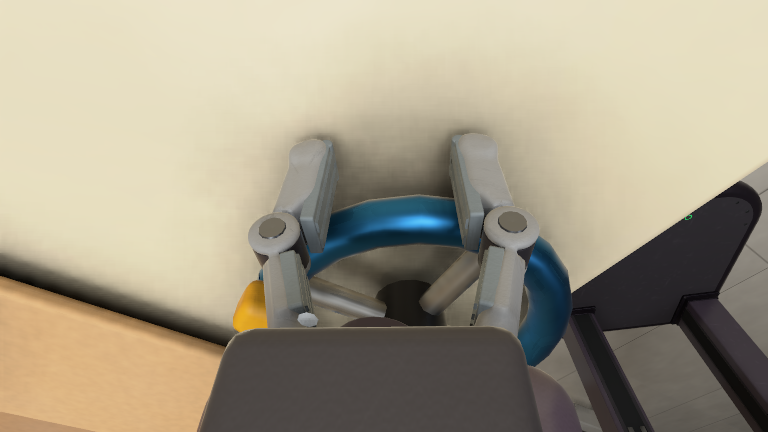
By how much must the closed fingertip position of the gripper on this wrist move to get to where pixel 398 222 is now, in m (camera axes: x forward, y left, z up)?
(-0.002, -0.002, -0.014)

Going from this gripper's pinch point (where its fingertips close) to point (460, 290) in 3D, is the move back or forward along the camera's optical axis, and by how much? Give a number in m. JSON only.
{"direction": "forward", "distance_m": 0.020}

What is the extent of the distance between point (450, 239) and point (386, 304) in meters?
0.05

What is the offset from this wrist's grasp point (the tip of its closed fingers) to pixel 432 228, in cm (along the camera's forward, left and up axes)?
(-0.2, -1.2, -1.6)

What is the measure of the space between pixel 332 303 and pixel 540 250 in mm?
75

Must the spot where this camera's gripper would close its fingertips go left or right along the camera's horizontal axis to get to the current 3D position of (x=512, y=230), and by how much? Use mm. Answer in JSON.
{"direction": "right", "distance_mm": 27}

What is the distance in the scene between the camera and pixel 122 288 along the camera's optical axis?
172mm

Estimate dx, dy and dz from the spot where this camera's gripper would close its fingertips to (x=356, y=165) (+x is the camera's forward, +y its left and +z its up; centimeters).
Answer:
(1.4, 1.2, 0.5)

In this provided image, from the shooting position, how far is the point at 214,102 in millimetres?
119

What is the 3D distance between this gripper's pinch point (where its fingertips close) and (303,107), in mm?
35

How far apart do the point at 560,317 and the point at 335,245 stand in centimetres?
9.0

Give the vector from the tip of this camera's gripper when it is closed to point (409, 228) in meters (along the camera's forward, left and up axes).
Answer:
(-0.002, -0.005, -0.016)

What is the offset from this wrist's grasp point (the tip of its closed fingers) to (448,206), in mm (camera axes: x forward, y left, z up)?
(0, -17, -9)

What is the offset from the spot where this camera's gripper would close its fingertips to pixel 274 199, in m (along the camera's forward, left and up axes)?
(0.023, 0.043, -0.006)

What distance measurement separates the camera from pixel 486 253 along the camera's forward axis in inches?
3.55

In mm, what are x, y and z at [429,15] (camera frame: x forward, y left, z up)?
(104, -12, 54)

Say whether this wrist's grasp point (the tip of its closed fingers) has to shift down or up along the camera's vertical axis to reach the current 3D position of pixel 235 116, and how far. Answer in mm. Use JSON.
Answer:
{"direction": "up", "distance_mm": 19}

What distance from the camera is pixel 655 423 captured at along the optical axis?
2343 millimetres

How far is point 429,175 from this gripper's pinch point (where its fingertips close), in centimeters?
2.2

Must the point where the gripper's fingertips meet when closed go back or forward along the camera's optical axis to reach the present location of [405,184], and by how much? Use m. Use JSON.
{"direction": "forward", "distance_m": 0.019}
